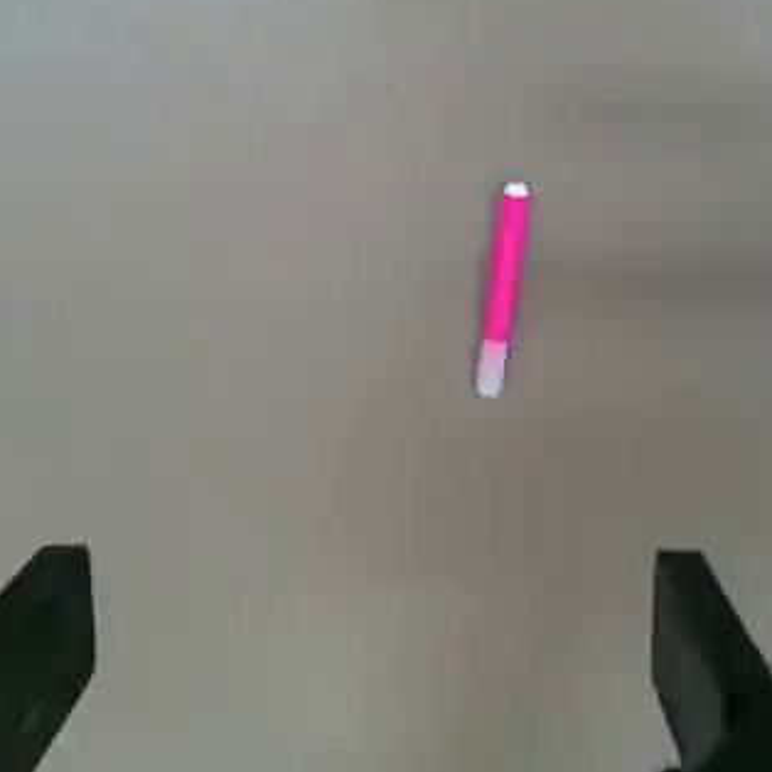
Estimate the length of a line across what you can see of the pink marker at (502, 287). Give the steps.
True size ≈ 13.5 cm
Edges: (486, 397), (519, 183)
Apparent size = √((519 − 486)² + (397 − 183)²) = 217 px
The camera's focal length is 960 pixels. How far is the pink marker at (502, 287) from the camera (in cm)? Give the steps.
Depth = focal length × true size ÷ apparent size = 960 × 13.5 ÷ 217 = 59.7 cm
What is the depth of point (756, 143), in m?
0.570
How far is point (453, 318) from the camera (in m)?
0.594
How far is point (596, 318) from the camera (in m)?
0.594
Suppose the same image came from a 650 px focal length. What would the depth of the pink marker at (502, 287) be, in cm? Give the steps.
Depth = focal length × true size ÷ apparent size = 650 × 13.5 ÷ 217 = 40.4 cm
